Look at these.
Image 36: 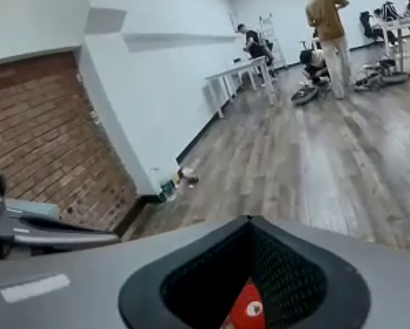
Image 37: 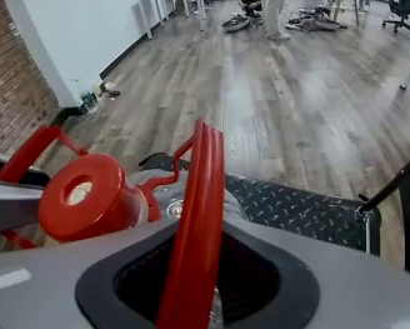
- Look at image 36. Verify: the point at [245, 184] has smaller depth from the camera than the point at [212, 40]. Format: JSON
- {"value": true}
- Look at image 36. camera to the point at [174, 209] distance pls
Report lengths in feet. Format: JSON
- {"value_ft": 5.6}
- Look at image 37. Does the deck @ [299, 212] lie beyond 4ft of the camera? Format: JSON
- {"value": false}
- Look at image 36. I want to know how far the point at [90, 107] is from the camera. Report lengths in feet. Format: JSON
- {"value_ft": 5.0}
